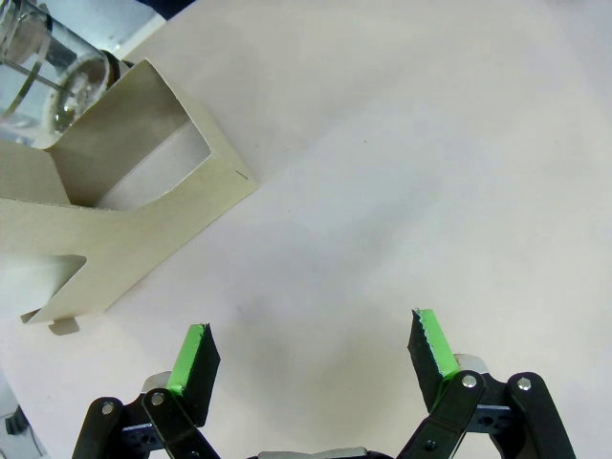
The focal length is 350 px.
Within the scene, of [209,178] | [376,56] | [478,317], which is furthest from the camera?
[376,56]

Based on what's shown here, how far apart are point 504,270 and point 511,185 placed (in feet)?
0.203

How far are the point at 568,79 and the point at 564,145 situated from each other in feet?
0.220

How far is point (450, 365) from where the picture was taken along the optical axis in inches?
3.81

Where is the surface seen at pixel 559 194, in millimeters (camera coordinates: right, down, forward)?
(194, -30, 213)

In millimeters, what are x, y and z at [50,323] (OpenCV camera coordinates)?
(-248, 87, 265)

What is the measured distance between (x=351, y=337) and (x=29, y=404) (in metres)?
0.375

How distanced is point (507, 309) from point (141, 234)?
24.9 cm

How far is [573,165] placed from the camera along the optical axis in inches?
8.37

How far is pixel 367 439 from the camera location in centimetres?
22.2

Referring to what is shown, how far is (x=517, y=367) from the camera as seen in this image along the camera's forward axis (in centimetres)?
21.0

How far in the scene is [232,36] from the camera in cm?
26.1

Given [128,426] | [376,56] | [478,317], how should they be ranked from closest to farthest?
[128,426]
[478,317]
[376,56]

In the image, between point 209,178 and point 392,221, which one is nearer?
point 209,178

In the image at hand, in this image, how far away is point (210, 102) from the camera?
25.8cm

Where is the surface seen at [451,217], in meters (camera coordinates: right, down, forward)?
(0.101, -0.012, 0.226)

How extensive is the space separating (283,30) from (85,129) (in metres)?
0.175

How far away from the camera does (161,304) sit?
0.252 metres

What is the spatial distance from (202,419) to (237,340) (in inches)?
5.46

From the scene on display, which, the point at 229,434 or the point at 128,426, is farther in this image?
the point at 229,434

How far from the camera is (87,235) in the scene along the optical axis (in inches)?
5.96

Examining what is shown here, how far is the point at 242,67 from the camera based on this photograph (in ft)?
0.843

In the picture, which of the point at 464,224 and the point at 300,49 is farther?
the point at 300,49
